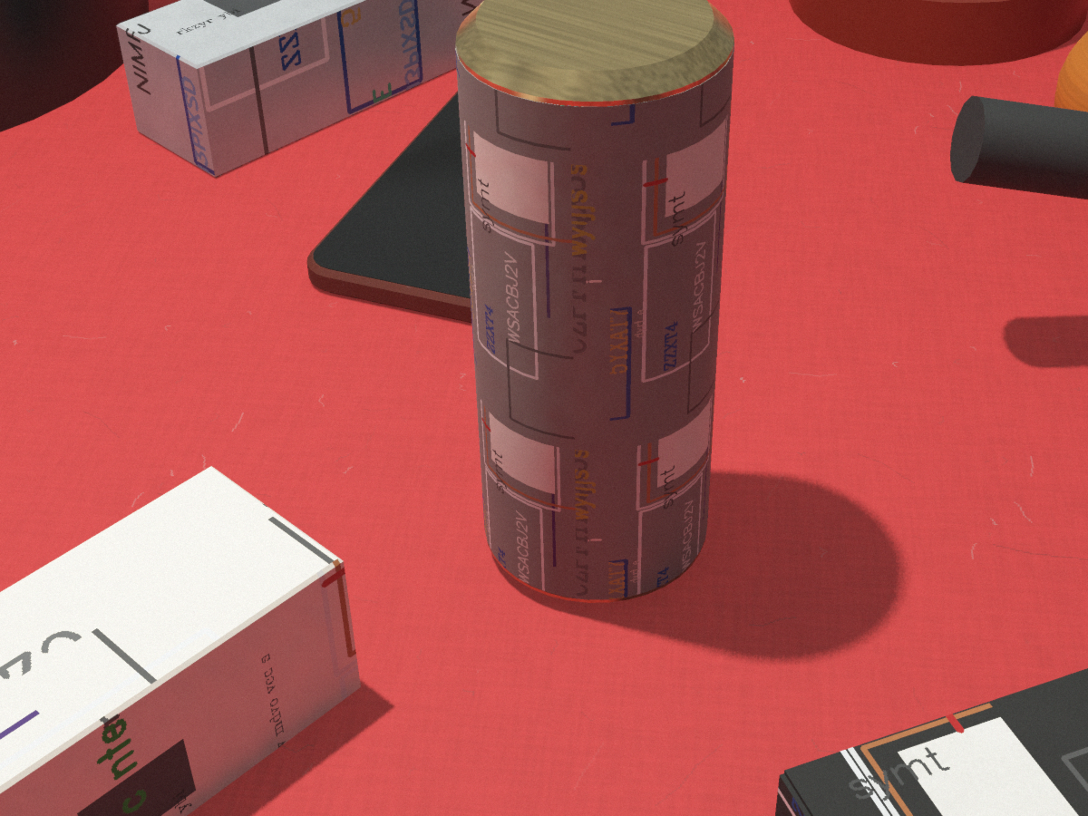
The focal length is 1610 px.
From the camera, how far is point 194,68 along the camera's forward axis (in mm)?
500

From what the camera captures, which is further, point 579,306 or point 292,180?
point 292,180

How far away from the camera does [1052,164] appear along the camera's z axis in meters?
0.396

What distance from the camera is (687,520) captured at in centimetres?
36.2

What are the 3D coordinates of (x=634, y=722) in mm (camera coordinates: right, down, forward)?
(19, 67, 342)

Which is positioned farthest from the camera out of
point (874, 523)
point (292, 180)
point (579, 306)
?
point (292, 180)

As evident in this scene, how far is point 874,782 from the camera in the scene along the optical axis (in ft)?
1.001

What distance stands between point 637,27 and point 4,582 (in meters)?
0.199

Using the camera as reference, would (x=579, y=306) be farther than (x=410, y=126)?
No

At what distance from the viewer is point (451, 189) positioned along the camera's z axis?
0.500m

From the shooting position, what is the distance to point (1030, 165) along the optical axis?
396mm

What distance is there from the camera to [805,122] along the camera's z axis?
0.545m

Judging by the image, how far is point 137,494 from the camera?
403mm

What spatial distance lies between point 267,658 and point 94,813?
0.044 metres

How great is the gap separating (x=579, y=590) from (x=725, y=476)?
0.061 metres

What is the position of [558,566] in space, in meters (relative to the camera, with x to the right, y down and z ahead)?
(0.003, 0.035, 0.360)

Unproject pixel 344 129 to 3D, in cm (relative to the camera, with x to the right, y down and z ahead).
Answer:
(-6.8, -9.5, 54.8)

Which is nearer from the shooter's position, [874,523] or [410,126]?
[874,523]

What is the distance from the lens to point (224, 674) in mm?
314

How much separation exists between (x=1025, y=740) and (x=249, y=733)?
6.07 inches

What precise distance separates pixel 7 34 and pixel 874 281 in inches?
11.66

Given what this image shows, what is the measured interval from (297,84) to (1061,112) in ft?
0.820

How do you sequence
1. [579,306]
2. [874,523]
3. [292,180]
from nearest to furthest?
1. [579,306]
2. [874,523]
3. [292,180]
